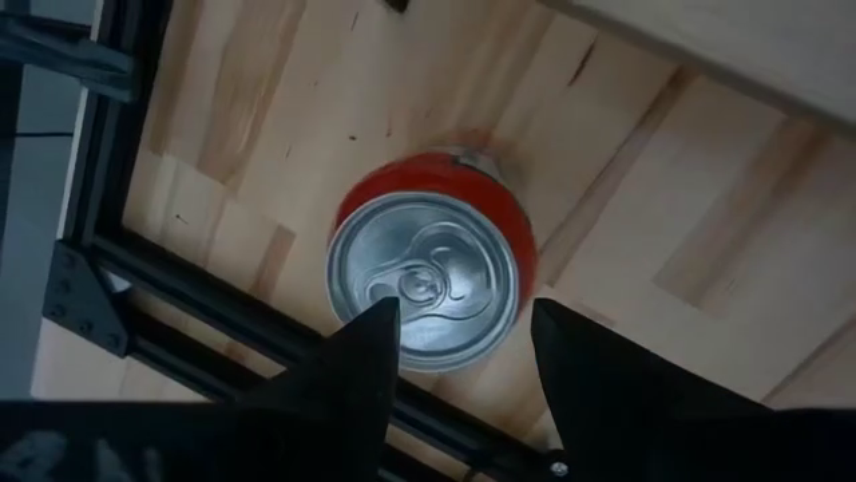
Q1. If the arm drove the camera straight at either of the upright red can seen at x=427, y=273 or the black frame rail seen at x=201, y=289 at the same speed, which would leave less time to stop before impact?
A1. the upright red can

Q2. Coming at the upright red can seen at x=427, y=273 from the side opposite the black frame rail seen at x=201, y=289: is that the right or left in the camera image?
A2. right

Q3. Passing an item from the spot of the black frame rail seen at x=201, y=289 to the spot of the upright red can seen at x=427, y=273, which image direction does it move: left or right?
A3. right

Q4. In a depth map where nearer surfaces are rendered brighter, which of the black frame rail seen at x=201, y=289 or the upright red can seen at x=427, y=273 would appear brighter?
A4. the upright red can

